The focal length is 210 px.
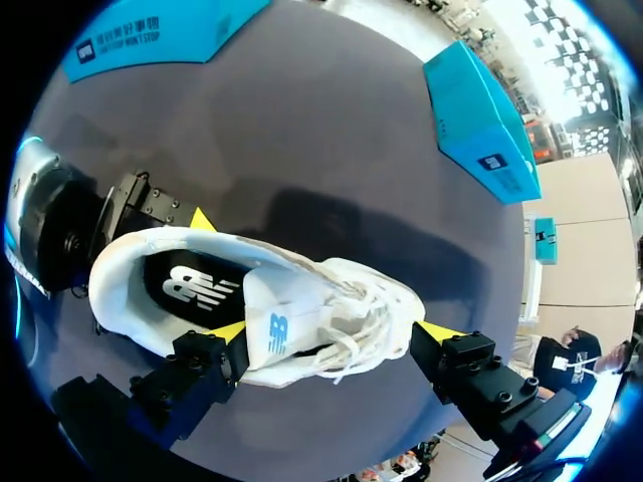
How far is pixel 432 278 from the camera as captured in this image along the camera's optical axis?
30.1cm

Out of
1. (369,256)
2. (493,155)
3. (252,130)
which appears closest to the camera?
(252,130)

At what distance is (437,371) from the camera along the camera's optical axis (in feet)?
0.25

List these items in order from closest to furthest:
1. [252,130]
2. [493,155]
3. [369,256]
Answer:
[252,130], [369,256], [493,155]

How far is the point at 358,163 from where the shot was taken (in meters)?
0.25

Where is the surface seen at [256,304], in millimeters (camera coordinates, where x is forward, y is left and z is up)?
(98, 39, -29)

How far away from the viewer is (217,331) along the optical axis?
85 millimetres

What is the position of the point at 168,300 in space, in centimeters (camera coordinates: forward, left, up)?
(12.2, 12.9, -4.1)

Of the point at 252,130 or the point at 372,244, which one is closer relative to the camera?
the point at 252,130

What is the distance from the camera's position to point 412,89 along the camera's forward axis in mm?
322

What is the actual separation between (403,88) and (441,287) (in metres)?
0.37

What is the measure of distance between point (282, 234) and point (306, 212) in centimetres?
3.5

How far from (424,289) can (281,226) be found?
0.727ft

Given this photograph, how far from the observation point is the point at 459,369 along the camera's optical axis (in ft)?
0.20

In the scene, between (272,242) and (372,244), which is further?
(372,244)

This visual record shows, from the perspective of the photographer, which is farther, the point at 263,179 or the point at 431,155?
the point at 431,155

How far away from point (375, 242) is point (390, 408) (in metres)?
0.27

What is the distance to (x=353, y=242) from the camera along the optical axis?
241mm

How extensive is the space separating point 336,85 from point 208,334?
32.5 cm

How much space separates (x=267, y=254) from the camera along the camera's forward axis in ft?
0.34

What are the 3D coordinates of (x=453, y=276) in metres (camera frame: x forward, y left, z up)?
(0.329, -0.207, -0.052)

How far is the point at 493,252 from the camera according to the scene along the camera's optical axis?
421 mm

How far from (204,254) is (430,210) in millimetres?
306
